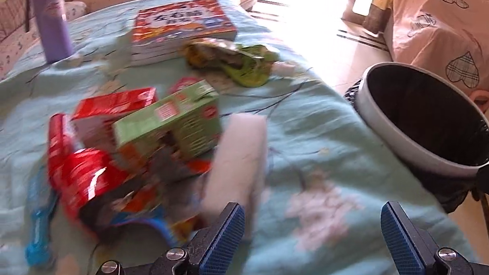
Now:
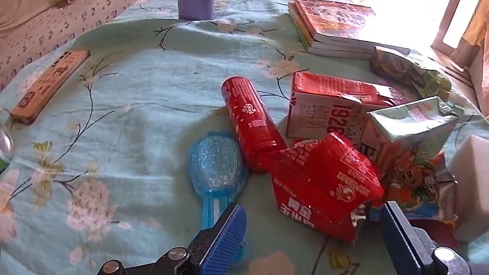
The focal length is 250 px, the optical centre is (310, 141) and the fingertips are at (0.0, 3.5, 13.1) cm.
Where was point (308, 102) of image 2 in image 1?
[87, 124]
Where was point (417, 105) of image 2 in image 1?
[170, 99]
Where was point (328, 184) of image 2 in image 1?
[67, 197]
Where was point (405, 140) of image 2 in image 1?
[138, 141]
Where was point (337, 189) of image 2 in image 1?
[69, 201]
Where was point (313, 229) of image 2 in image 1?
[90, 234]
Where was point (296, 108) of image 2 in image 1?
[80, 132]
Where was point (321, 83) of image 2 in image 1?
[95, 104]
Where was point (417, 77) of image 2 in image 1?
[232, 60]
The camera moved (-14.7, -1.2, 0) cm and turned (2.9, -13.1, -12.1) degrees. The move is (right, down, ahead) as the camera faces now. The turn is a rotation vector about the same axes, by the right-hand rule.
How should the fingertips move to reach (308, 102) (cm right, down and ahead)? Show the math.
In image 1: (87, 124)
Lens distortion: too large to triangulate
Depth ≈ 18.8 cm
Right of the camera = (x - centre x) · depth / focal length = (308 - 310) · 18.8 / 250 = -0.2 cm
Down from the camera = (y - centre y) · depth / focal length = (102 - 141) · 18.8 / 250 = -2.9 cm
From the fingertips = (right, down, depth) - fingertips = (-0.2, -2.9, 18.8) - (0.0, 3.5, 13.1) = (-0.2, -6.4, 5.7) cm
Between the fingers? no
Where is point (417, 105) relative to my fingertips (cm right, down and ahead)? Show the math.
In image 1: (170, 99)
Lens distortion: too large to triangulate
Depth ≈ 18.9 cm
Right of the camera ≈ 8.7 cm
Down from the camera ≈ -3.0 cm
From the fingertips = (right, down, depth) - fingertips = (8.7, -3.0, 18.9) - (0.0, 3.5, 13.1) = (8.7, -6.5, 5.8) cm
Between the fingers? no
